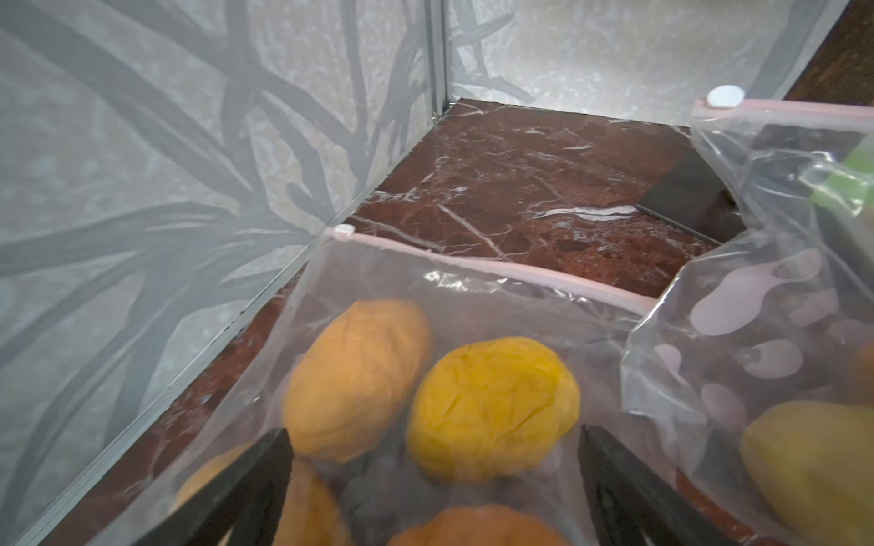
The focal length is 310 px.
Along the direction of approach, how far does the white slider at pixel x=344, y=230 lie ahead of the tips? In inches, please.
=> 7
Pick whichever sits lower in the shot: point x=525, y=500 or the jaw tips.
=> point x=525, y=500
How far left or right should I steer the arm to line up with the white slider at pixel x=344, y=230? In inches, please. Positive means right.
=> -3
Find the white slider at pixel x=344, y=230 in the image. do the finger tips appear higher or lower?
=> lower
